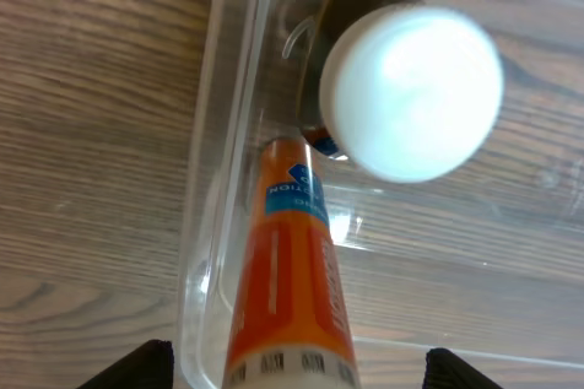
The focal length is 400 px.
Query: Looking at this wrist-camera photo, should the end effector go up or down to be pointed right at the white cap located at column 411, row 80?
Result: Up
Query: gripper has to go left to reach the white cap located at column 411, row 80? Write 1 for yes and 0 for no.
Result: 0
